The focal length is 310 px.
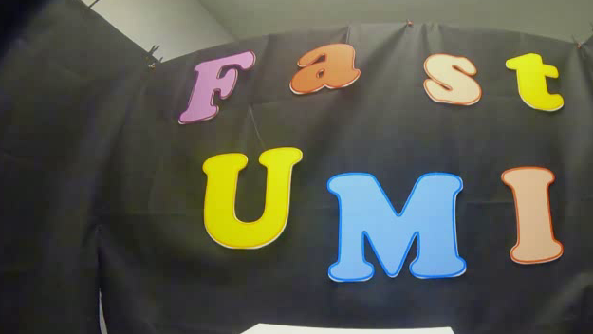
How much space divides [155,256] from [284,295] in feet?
1.449

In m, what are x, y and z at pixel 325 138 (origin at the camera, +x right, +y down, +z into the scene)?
(0.078, -0.093, 0.874)

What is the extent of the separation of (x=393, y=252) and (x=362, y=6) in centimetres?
214.3

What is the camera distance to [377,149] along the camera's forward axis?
2.662 feet

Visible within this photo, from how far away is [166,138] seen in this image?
1.034 metres

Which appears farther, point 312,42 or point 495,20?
point 495,20

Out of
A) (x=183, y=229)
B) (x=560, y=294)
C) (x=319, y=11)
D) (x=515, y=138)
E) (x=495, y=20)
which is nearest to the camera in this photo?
(x=560, y=294)

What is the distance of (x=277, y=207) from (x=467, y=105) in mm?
632

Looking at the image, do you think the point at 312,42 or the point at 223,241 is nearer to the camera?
the point at 223,241

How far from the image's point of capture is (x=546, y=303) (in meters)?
0.492

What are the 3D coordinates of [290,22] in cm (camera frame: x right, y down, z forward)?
(-16.7, -135.5, 230.0)

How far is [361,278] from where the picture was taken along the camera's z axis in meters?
0.689

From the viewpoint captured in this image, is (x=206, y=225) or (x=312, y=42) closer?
(x=206, y=225)

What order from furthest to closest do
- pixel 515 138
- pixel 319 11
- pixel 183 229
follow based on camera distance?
pixel 319 11
pixel 183 229
pixel 515 138

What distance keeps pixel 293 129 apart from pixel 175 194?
42.4 centimetres

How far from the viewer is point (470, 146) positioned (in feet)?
2.437

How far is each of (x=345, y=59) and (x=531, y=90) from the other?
61.3 centimetres

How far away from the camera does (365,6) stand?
203.3 cm

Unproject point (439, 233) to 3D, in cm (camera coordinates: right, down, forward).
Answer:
(34.2, 18.0, 67.1)

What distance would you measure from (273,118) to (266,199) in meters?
0.294

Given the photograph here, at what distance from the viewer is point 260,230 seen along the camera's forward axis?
814 millimetres

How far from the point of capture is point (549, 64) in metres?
0.783

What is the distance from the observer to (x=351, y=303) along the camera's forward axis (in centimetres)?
67.4
